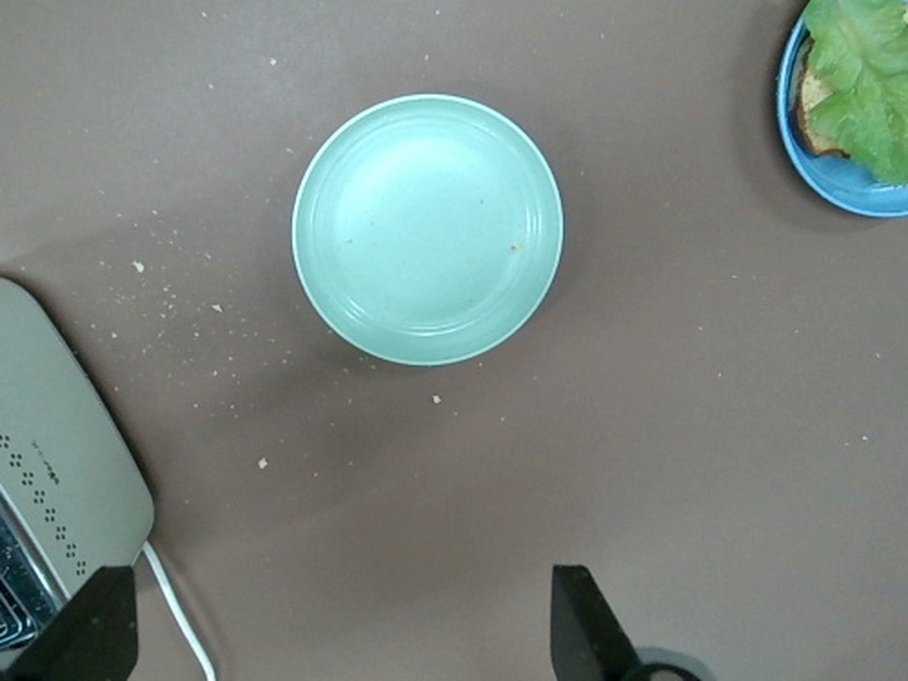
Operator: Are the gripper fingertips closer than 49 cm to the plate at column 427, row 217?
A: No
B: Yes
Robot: B
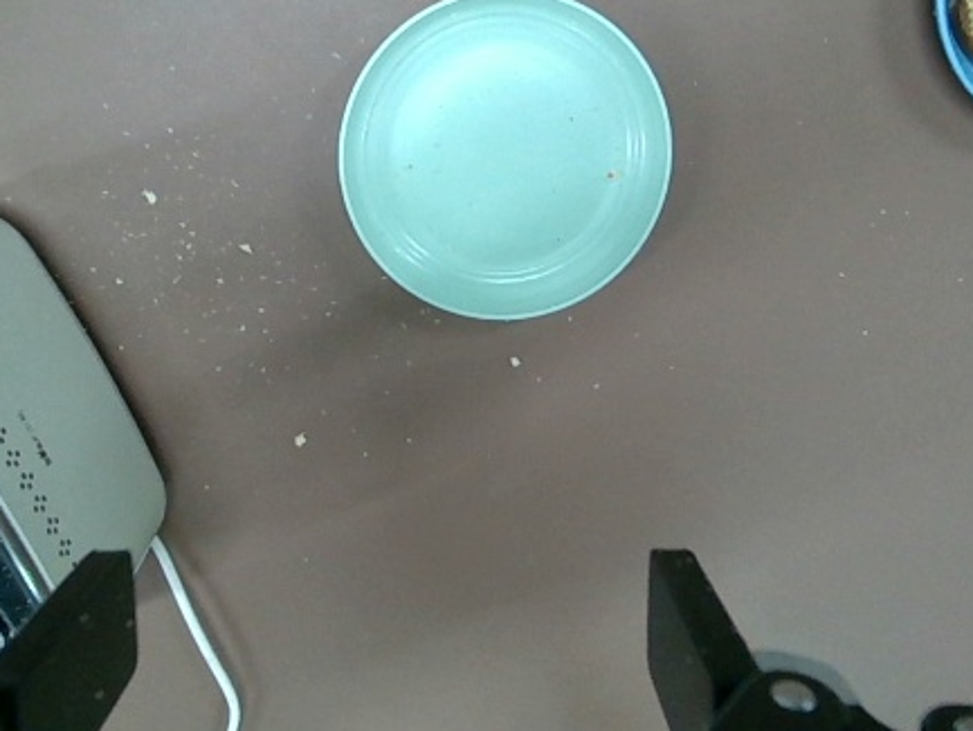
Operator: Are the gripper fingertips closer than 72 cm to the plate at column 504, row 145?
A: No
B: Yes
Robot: B
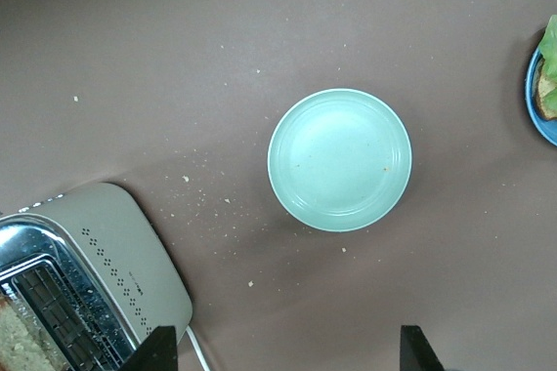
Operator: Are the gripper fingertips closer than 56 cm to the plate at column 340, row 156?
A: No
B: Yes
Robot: B
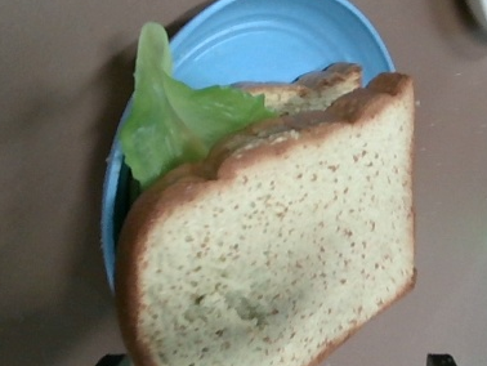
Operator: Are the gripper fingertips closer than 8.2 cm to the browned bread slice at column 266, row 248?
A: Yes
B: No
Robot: A
